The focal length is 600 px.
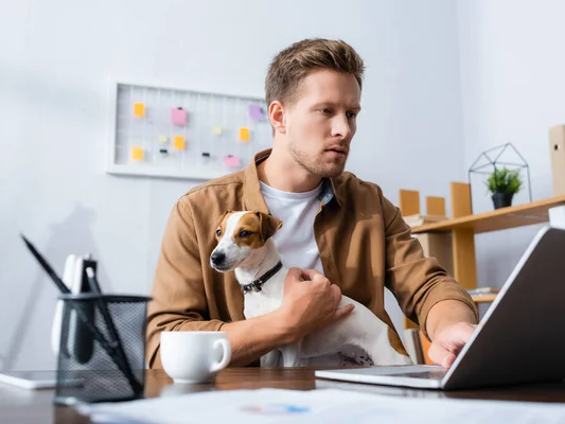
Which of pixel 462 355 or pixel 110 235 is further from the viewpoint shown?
pixel 110 235

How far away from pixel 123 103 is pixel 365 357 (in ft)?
5.58

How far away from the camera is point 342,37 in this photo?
119 inches

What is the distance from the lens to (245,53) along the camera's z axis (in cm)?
283

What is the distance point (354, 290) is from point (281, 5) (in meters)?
1.96

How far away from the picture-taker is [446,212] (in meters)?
3.04

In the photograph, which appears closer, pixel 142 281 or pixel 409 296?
pixel 409 296

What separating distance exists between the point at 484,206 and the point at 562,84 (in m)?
0.70

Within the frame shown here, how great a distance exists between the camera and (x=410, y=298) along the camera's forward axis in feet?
4.48

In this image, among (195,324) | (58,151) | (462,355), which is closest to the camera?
(462,355)

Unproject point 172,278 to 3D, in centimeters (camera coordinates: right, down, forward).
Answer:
(-24, 14, 127)

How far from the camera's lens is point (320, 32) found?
9.84ft

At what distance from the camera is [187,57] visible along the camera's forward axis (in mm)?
2715

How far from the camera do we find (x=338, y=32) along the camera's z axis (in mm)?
3042

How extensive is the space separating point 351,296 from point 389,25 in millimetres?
2150

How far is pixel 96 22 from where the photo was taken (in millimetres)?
2582

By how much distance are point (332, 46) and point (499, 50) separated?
5.85 feet

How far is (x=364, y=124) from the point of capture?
9.89 ft

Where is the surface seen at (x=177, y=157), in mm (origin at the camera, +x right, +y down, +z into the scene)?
(-465, -242, 2635)

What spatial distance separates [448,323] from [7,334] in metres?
1.82

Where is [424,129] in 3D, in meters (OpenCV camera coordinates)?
(0.74, -0.43, 3.12)

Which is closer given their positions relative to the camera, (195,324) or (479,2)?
(195,324)

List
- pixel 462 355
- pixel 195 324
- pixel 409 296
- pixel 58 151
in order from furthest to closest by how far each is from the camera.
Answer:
pixel 58 151, pixel 409 296, pixel 195 324, pixel 462 355
